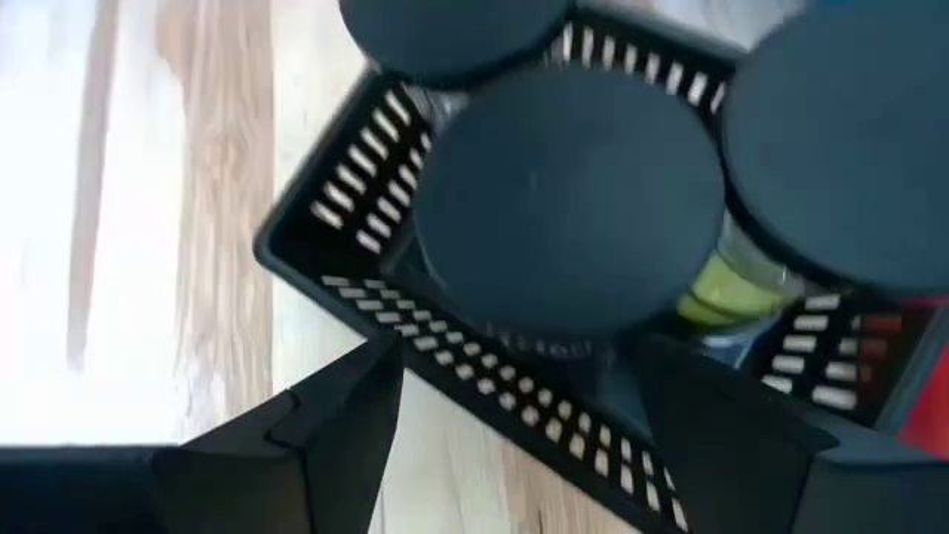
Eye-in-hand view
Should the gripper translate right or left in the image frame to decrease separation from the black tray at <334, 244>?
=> left
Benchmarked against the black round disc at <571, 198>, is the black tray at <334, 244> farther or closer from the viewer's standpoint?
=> farther
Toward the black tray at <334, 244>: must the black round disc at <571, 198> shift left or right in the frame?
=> left
